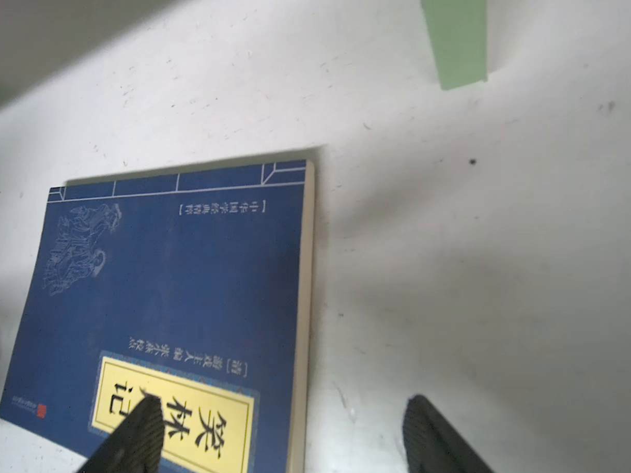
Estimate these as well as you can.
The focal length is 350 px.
| the blue book @ x=167, y=308 distance from fingertips (cm) | 9 |
